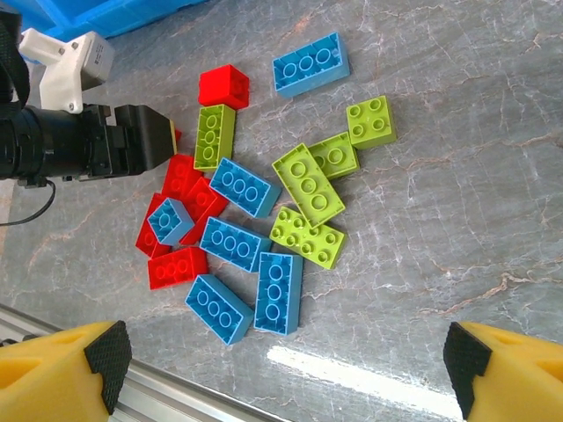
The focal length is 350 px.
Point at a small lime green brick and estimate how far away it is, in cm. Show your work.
Location: (215, 123)
Endpoints: (211, 170), (218, 105)
Size in the image = sqrt((218 - 211)^2 + (170 - 105)^2) = 65 px
Physical size ≈ 6.5 cm
Distance = focal length * physical size / size in the image = 350 * 6.5 / 65 = 35.0 cm
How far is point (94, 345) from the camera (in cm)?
7.8
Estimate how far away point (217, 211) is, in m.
0.34
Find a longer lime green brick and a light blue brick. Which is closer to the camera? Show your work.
Longer lime green brick: at (313, 193), depth ≈ 27.9 cm
Light blue brick: at (233, 182), depth ≈ 31.8 cm
Comparison: 27.9 < 31.8
Closer: longer lime green brick
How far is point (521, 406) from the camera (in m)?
0.07
